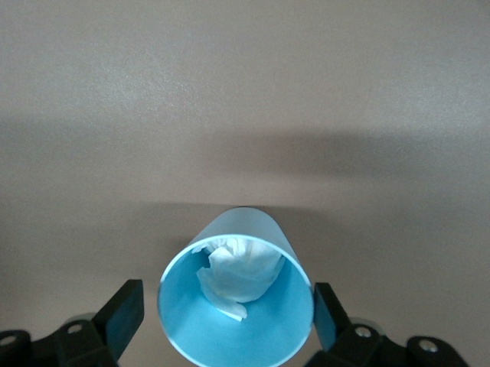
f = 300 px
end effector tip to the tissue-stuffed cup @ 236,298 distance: 1.2 in.
